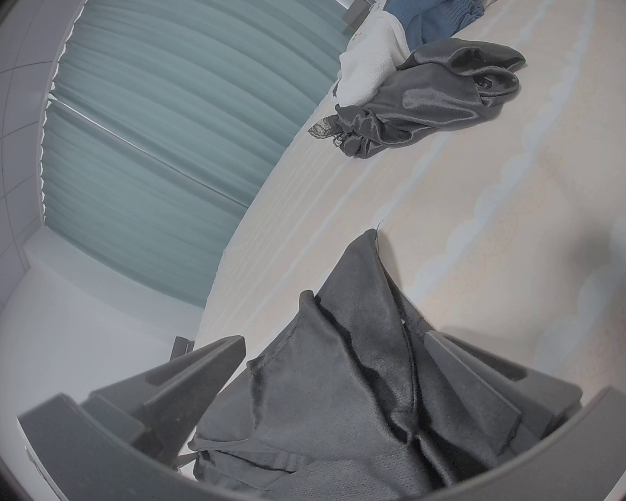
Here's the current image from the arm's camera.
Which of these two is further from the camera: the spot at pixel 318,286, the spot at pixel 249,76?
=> The spot at pixel 249,76.
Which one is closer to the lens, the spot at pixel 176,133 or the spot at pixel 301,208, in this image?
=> The spot at pixel 301,208.
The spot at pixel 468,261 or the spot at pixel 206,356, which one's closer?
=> The spot at pixel 206,356.
